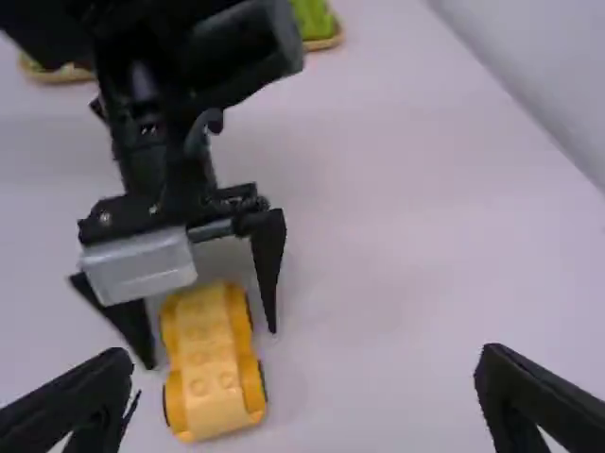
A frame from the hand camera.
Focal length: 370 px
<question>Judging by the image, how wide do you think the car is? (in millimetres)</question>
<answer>52 mm</answer>
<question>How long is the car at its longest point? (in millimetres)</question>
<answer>89 mm</answer>
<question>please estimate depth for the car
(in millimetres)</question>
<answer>218 mm</answer>
